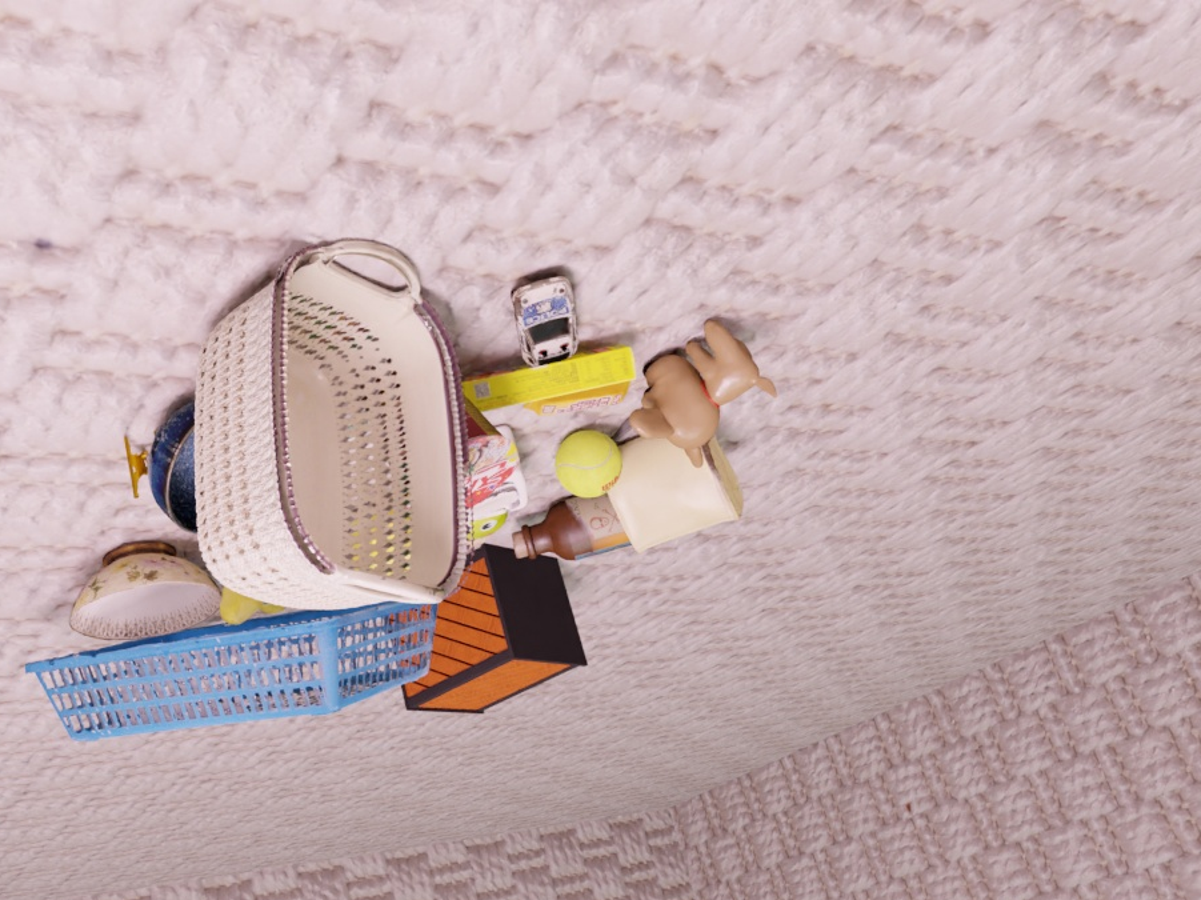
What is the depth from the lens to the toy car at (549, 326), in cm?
96.1
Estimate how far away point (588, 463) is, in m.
1.155
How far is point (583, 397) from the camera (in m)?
1.097
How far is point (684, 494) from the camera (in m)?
1.193
